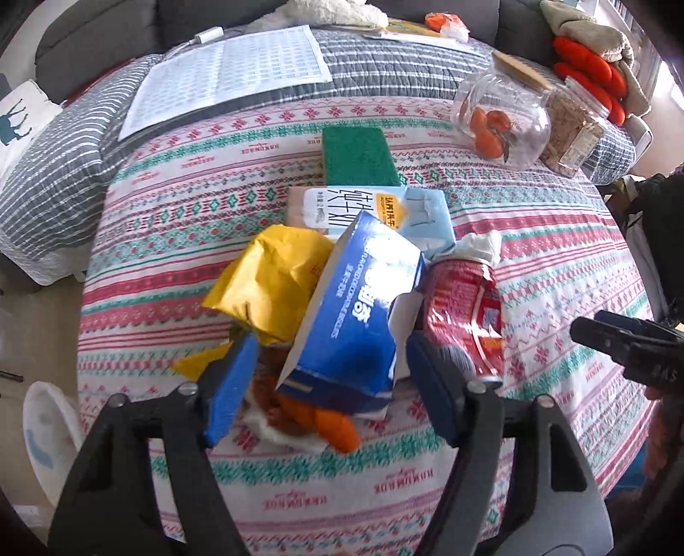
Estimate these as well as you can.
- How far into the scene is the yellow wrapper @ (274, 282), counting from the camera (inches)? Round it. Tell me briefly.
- 5 inches or so.
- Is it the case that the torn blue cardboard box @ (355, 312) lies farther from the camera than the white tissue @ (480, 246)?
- nope
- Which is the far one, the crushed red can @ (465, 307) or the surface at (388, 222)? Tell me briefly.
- The surface at (388, 222) is the more distant one.
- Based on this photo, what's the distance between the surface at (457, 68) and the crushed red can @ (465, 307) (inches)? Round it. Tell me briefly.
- My estimate is 16 inches.
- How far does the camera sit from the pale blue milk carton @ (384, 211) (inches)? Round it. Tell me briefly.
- Roughly 7 inches.
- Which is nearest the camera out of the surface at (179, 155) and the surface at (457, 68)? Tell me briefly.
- The surface at (179, 155), it seems.
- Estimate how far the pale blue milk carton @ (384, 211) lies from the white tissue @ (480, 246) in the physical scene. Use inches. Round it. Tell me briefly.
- About 3 inches.
